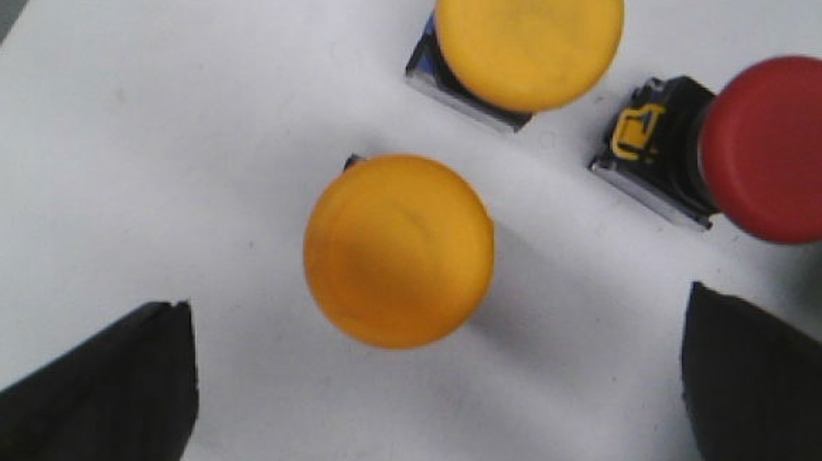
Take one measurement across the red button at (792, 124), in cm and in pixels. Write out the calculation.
True size ~ 3.8 cm
Edges: (792, 57), (792, 242)
Size in the image = 242 - 57 = 185 px
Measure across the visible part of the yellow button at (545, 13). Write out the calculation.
True size ~ 3.8 cm
Edges: (436, 13), (623, 13)
Size in the image = 623 - 436 = 187 px
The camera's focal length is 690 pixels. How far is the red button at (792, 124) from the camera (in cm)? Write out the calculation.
Distance from the camera = focal length * true size / size in the image = 690 * 3.8 / 185 = 14.2 cm
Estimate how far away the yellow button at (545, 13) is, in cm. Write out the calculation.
Distance from the camera = focal length * true size / size in the image = 690 * 3.8 / 187 = 14.0 cm
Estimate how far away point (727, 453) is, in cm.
9.0
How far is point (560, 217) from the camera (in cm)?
21.7
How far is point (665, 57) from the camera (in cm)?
21.8
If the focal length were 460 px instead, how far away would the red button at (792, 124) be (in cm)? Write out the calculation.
Distance from the camera = focal length * true size / size in the image = 460 * 3.8 / 185 = 9.4 cm
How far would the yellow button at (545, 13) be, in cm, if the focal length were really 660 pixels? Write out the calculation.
Distance from the camera = focal length * true size / size in the image = 660 * 3.8 / 187 = 13.4 cm
